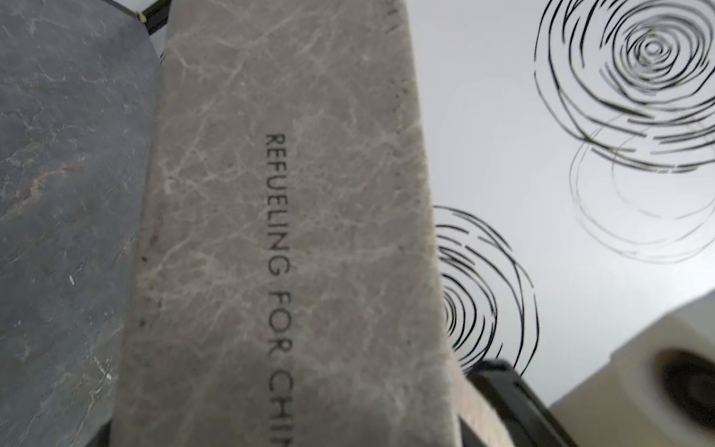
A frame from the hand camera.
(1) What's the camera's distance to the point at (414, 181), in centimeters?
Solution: 9.6 centimeters or so.
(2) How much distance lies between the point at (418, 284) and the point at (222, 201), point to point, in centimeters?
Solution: That's roughly 4.5 centimeters.
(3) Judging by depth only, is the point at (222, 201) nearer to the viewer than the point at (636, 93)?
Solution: yes
